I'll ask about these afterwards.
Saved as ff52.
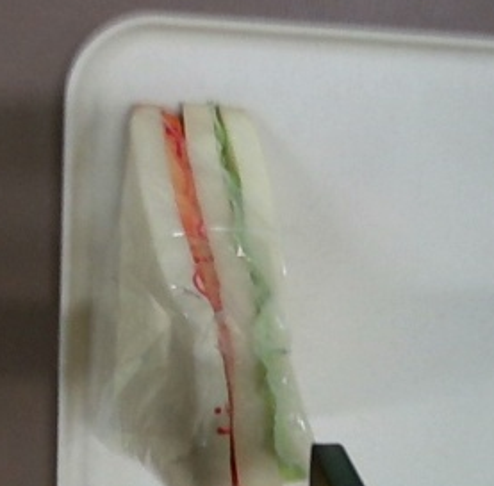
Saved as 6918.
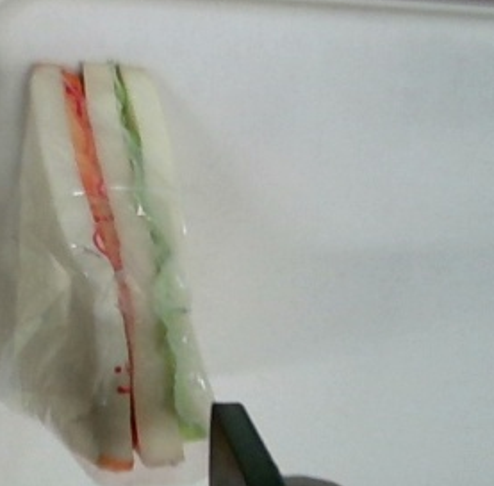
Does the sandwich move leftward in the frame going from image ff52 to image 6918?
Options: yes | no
yes
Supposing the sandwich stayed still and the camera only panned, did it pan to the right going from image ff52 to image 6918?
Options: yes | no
yes
